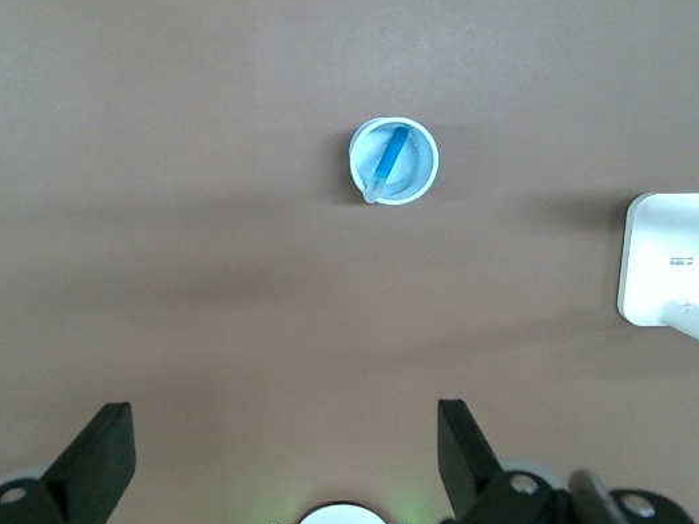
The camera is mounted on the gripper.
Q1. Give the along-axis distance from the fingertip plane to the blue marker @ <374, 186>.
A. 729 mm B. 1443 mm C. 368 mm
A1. C.

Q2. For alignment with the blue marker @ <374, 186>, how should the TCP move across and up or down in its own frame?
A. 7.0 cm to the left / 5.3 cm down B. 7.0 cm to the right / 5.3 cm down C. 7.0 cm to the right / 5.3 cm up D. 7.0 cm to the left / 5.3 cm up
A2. C.

